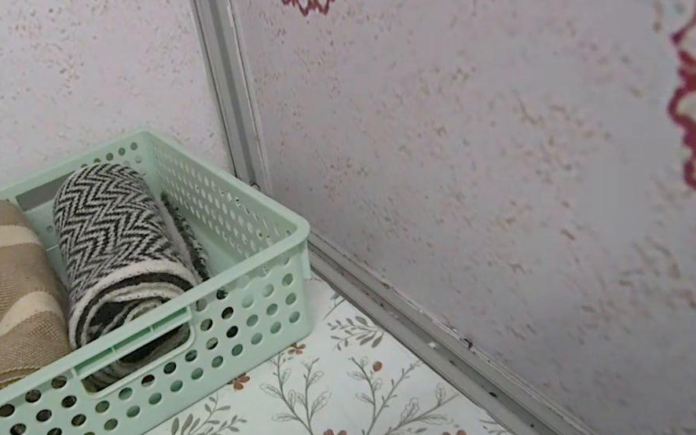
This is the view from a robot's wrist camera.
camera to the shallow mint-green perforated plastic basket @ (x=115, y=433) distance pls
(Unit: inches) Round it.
11
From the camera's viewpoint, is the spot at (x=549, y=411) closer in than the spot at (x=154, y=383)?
No.
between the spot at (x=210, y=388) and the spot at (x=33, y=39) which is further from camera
spot at (x=33, y=39)
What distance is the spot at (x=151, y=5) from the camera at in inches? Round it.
22
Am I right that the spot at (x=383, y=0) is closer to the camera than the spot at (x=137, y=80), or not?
Yes.
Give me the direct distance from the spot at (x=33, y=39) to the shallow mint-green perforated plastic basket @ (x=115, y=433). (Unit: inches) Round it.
16
